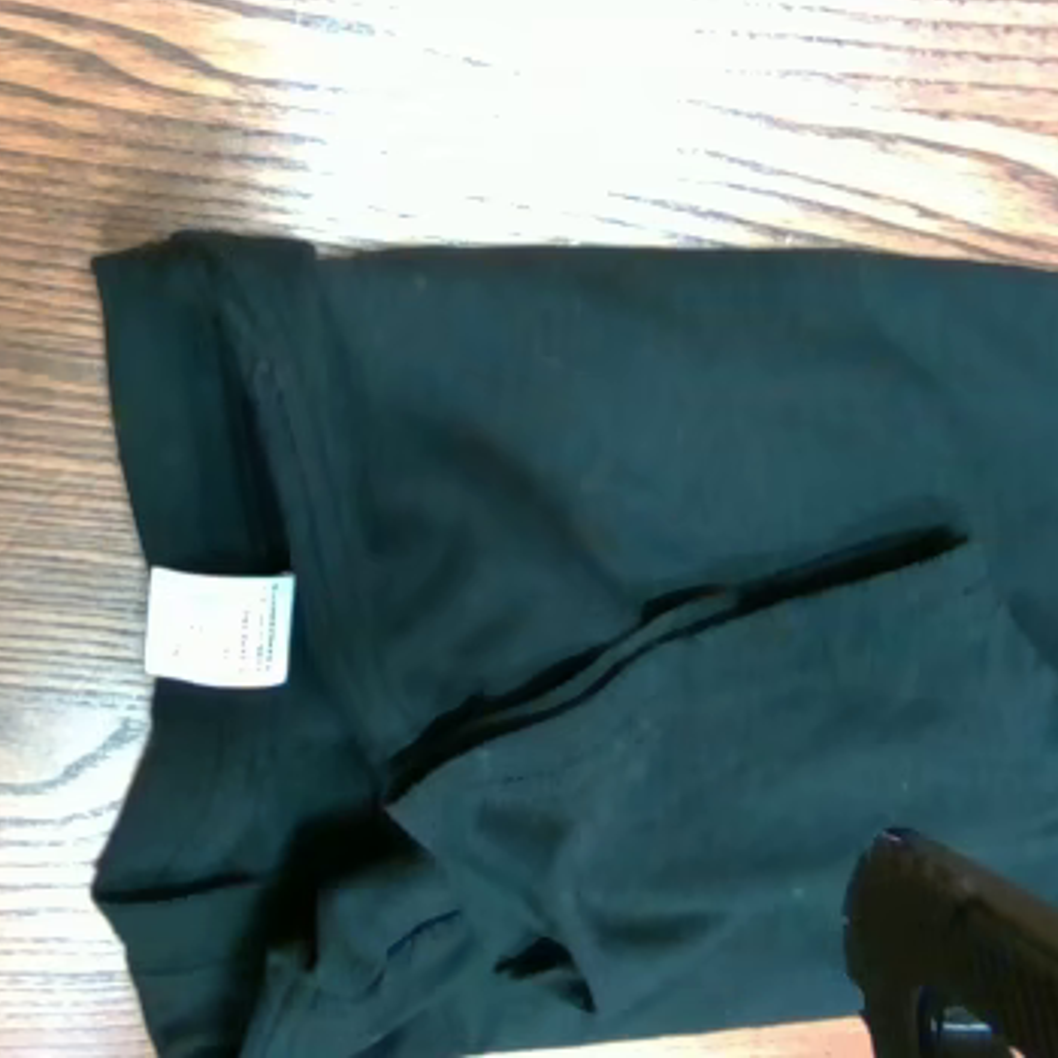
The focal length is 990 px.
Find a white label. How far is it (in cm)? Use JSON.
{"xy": [216, 618], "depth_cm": 22.2}
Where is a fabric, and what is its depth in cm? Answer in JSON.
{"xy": [805, 548], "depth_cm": 25.0}
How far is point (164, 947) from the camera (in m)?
0.257
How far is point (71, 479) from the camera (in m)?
0.222
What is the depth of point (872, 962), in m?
0.091
